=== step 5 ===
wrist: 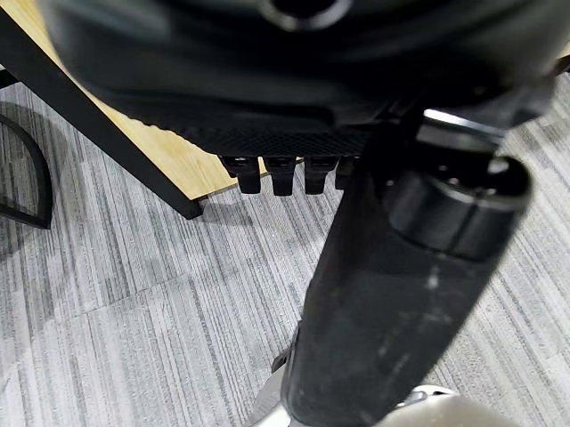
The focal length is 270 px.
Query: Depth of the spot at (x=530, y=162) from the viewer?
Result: 0.697 m
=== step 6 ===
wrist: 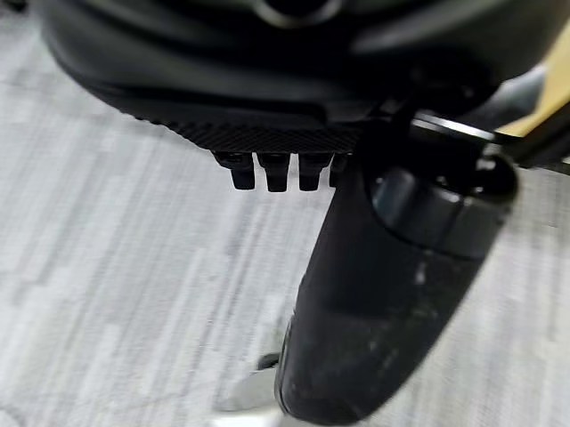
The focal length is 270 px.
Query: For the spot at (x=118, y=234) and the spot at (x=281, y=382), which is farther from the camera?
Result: the spot at (x=118, y=234)
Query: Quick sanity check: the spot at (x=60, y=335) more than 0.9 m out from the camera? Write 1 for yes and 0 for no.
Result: 0
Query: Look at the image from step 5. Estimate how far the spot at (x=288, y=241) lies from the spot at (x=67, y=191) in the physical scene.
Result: 0.595 m
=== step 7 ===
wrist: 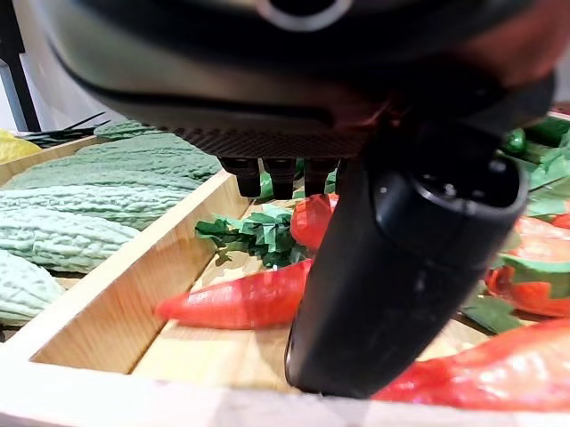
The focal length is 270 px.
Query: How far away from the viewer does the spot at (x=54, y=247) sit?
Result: 0.190 m
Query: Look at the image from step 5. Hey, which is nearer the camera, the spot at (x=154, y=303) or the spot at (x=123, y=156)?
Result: the spot at (x=123, y=156)
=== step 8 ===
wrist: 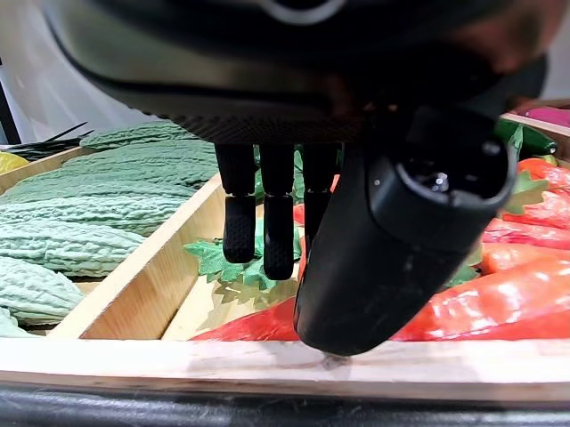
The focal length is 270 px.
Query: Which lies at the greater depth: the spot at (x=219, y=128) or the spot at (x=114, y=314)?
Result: the spot at (x=114, y=314)
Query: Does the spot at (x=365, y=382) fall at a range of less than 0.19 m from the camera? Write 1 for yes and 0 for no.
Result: 1
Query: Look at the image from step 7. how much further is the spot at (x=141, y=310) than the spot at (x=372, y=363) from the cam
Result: 0.071 m
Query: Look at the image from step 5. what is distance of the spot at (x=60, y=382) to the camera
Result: 0.576 m
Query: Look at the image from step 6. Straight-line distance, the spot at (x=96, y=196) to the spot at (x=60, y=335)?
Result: 0.330 m
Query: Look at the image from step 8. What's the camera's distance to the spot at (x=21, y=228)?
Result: 0.241 m
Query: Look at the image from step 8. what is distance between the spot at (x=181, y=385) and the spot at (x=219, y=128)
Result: 0.082 m
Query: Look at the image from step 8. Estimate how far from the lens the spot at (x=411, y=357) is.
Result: 0.084 m
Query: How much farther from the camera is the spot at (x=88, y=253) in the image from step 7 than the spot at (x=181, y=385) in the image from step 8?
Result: 0.098 m
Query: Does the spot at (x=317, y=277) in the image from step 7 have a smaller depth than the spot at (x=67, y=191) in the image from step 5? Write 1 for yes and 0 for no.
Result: 1
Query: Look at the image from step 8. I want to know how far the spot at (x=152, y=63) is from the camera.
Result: 0.044 m
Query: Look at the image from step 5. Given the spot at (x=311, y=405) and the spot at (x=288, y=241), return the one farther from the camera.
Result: the spot at (x=288, y=241)
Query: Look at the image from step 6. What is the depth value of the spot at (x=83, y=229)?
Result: 0.659 m
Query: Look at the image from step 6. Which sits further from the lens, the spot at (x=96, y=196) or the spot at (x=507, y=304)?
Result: the spot at (x=96, y=196)
